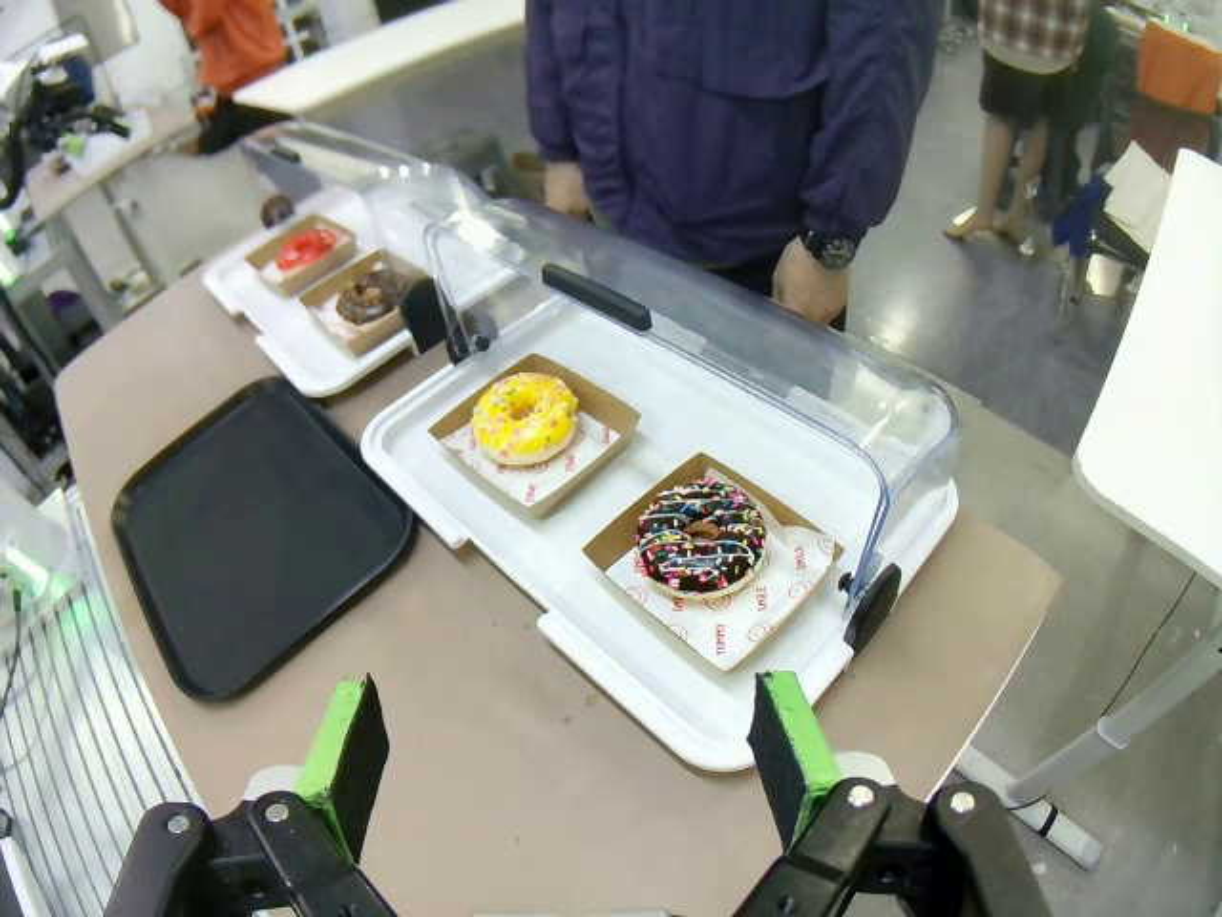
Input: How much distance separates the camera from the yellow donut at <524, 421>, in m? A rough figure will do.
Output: roughly 0.58 metres
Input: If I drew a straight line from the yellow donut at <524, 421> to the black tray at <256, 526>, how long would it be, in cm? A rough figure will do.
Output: roughly 28 centimetres
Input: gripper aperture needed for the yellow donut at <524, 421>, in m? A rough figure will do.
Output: roughly 0.09 metres
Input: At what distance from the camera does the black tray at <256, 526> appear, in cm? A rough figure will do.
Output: roughly 59 centimetres
